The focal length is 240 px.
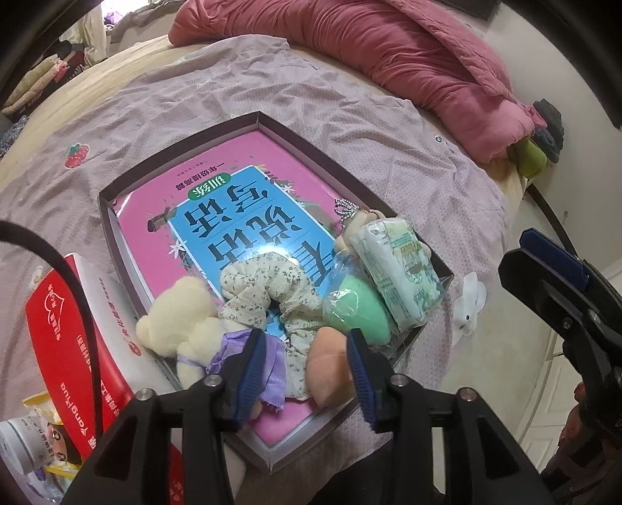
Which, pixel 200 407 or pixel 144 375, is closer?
pixel 200 407

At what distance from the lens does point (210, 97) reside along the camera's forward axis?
0.30m

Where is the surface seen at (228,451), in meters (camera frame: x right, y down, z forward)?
(-0.048, 0.110, 0.108)

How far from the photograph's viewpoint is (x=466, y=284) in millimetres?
232

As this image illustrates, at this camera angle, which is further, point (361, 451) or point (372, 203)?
point (372, 203)

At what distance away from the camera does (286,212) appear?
228 millimetres

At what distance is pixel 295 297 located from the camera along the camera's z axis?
0.17 metres

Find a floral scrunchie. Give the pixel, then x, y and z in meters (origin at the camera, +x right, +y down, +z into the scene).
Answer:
[257,280], at (-0.037, 0.007, 0.169)

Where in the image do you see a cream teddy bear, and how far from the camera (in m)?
(175,311), 0.136 m

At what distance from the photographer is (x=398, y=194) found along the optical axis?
25.5 centimetres

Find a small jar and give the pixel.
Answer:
(23, 443)

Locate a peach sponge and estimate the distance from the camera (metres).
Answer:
(331, 365), 0.135 metres

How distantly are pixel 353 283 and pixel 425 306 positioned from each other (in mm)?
56

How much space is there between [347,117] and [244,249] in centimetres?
26.0

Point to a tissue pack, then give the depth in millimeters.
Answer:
(400, 268), 151 millimeters

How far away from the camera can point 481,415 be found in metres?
0.05

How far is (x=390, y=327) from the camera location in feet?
0.53

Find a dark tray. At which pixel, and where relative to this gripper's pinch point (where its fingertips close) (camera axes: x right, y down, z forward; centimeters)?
(272, 124), offset (-4.4, -21.8, 12.6)

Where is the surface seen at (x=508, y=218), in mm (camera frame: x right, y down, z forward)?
(370, -97, 317)

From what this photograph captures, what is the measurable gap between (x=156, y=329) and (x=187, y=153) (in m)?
0.21

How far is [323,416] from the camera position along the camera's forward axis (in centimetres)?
15.1

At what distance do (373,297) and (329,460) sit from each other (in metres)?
0.14

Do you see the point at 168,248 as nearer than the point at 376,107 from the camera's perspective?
Yes
